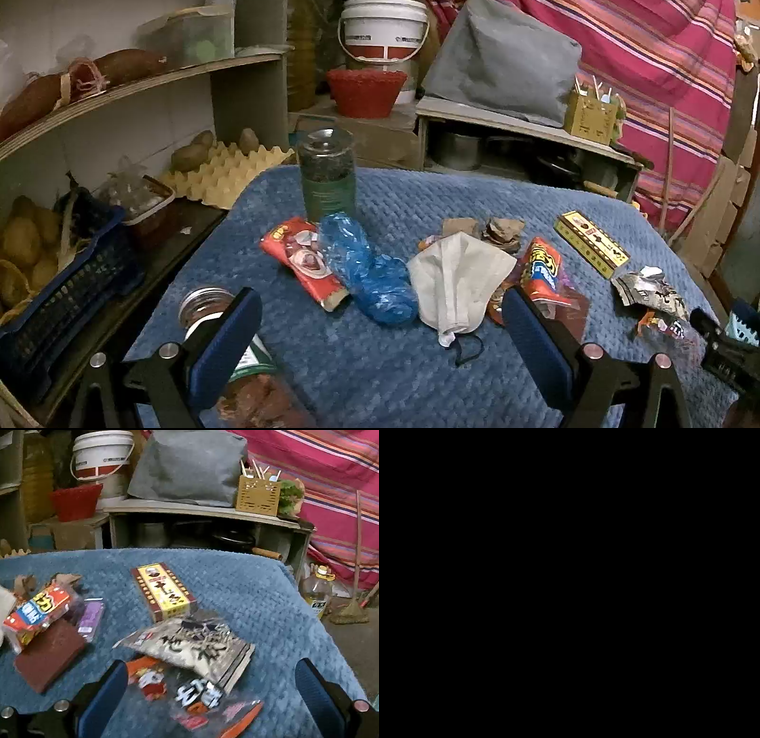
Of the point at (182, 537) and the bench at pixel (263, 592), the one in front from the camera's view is the bench at pixel (263, 592).
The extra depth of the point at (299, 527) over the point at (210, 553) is 224 mm.
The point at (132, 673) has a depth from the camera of 167 mm.
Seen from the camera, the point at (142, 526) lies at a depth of 863 mm.
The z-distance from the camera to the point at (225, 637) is 198 mm.
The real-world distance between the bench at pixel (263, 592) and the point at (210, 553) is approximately 153 mm.
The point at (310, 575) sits 1030 mm from the camera.
